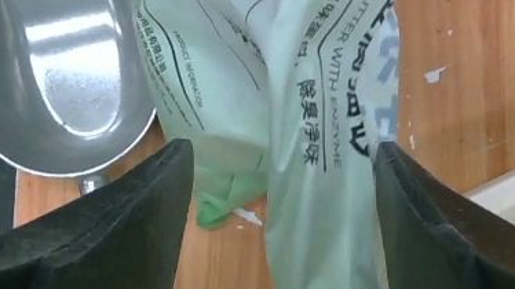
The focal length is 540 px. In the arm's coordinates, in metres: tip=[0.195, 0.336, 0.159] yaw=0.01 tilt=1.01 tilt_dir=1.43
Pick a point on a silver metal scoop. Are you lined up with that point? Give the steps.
Silver metal scoop: at (59, 95)
Going straight down, the gripper lands at: (282, 154)
Offset right in the picture ≈ -0.088 m
Offset up in the picture ≈ 0.028 m
Picture right, in the arm's axes = (cos(yaw), sin(yaw)) = (cos(0.01), sin(0.01)) = (1.000, 0.010)
Picture up, in the arm's axes = (-sin(yaw), cos(yaw)) = (-0.010, 1.000)
Move = offset right · picture right + offset up · picture up = -0.088 · (1.000, 0.010) + 0.028 · (-0.010, 1.000) = (-0.088, 0.027) m
Goal = tip + move = (0.195, 0.336) + (-0.088, 0.027) = (0.107, 0.363) m
Distance to move = √((-0.088)² + 0.027²) = 0.092 m
Lined up (within 0.02 m)? 0.092 ≥ 0.02, so no
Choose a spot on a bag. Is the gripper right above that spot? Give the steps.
Bag: at (269, 26)
Going straight down, the gripper lands at: (282, 154)
Offset right in the picture ≈ -0.009 m
Offset up in the picture ≈ 0.028 m
Picture right, in the arm's axes = (cos(yaw), sin(yaw)) = (cos(0.01), sin(0.01)) = (1.000, 0.010)
Picture up, in the arm's axes = (-sin(yaw), cos(yaw)) = (-0.010, 1.000)
Move = offset right · picture right + offset up · picture up = -0.009 · (1.000, 0.010) + 0.028 · (-0.010, 1.000) = (-0.009, 0.028) m
Goal = tip + move = (0.195, 0.336) + (-0.009, 0.028) = (0.186, 0.364) m
Distance to move = √((-0.009)² + 0.028²) = 0.029 m
Lined up (within 0.02 m)? 0.029 ≥ 0.02, so no
